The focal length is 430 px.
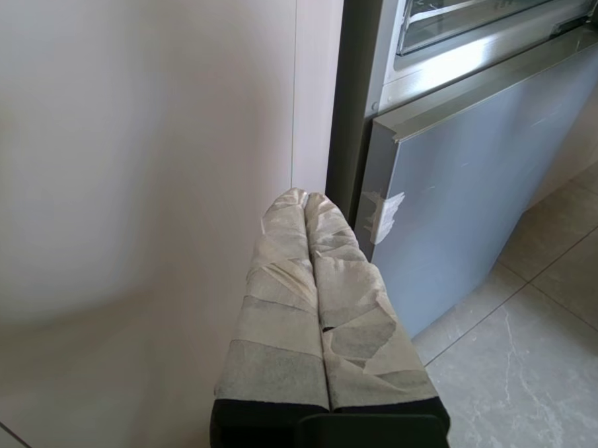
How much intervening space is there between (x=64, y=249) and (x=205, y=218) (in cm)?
16.1

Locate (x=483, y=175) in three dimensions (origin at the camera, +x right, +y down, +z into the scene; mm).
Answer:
(324, -86, 781)

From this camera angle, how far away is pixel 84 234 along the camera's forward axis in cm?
40.9

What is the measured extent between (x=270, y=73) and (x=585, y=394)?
1190 millimetres

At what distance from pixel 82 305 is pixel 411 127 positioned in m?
0.45

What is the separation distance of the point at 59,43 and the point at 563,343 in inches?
54.58

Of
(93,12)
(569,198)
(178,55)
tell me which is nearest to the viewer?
(93,12)

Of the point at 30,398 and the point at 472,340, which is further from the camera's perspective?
the point at 472,340

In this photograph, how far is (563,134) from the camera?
0.95 metres

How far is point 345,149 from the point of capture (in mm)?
613

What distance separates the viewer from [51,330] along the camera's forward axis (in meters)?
0.45

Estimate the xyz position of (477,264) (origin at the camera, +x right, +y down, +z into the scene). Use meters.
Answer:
(0.461, 0.107, 1.145)

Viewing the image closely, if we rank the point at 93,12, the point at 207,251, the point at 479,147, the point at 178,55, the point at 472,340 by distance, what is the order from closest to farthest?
the point at 93,12 < the point at 178,55 < the point at 207,251 < the point at 479,147 < the point at 472,340

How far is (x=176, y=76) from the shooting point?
1.246ft

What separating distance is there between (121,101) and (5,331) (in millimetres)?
265

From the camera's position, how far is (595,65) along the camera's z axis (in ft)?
2.69

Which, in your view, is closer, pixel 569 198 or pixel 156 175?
pixel 156 175

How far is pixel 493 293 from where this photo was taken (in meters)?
1.34

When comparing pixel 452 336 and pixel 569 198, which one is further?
pixel 569 198

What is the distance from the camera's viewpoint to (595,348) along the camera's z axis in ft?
4.05

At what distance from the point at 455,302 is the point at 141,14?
3.776 ft

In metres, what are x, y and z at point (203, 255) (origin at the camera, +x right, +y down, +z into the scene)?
(-0.123, 0.040, 0.545)

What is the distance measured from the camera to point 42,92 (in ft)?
1.03
